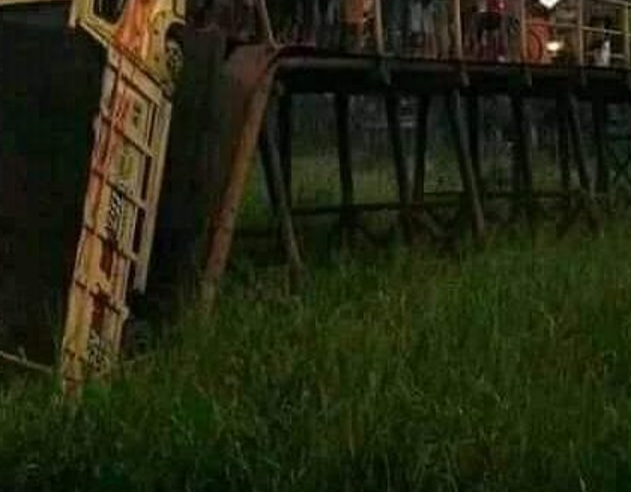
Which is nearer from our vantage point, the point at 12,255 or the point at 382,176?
the point at 12,255

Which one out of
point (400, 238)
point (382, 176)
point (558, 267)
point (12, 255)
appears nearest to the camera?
point (12, 255)

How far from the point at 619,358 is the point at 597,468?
90.6 inches

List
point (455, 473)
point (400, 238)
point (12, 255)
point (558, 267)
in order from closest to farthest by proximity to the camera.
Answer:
point (455, 473) < point (12, 255) < point (558, 267) < point (400, 238)

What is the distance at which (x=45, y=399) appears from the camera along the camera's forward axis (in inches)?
447

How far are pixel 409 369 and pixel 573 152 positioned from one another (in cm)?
1100

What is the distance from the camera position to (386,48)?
16856 mm

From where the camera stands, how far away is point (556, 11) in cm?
2087

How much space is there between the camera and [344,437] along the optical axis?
10.3 m

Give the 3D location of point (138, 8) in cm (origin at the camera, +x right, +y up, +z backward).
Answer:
(-141, 189, -1399)

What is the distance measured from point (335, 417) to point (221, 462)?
732 millimetres

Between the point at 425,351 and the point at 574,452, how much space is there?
6.37 feet

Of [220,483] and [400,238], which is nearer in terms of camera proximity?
[220,483]

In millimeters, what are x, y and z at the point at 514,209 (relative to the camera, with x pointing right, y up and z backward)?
(2310, 419, -20532)

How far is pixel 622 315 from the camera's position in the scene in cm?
1295

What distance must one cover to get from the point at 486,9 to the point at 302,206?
3.04m

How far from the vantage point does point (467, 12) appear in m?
18.4

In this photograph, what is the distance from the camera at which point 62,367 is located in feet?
40.0

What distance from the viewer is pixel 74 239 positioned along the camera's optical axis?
12.6 metres

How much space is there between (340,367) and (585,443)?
189 centimetres

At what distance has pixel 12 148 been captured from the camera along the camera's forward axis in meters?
12.7

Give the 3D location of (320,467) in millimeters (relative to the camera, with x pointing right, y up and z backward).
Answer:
(30, -1280, -10260)

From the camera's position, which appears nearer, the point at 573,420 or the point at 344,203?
the point at 573,420
